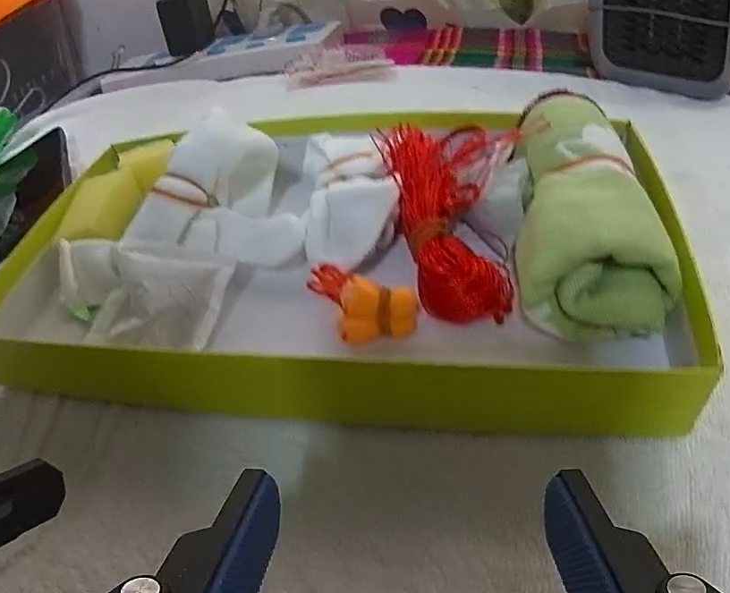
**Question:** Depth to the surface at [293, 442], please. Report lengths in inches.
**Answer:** around 6.6 in

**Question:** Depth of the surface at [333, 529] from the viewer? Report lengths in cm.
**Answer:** around 14.4 cm

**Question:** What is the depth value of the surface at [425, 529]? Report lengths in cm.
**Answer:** around 14.0 cm

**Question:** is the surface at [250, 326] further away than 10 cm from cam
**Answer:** yep

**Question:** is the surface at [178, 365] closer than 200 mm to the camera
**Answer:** yep

